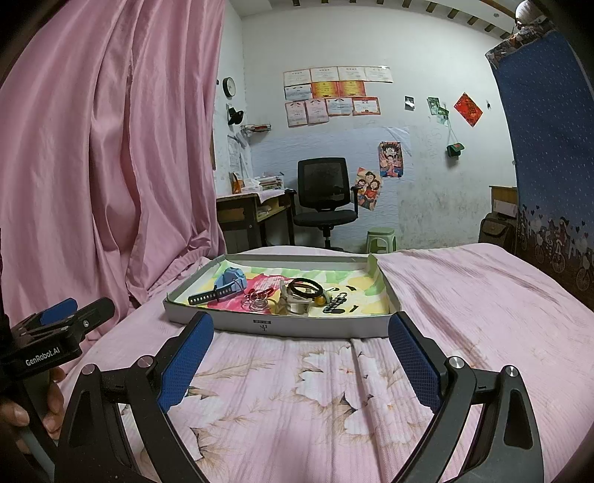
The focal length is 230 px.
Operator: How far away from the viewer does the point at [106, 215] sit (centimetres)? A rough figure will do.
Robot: I'd estimate 44 cm.
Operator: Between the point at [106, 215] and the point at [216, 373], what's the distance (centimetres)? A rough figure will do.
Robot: Looks like 53 cm.
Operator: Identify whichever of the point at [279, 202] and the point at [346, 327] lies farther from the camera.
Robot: Probably the point at [279, 202].
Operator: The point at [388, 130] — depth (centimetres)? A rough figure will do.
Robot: Roughly 188 cm from the viewpoint.
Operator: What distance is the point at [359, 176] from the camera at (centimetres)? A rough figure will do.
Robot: The point at [359, 176] sits about 205 cm away.
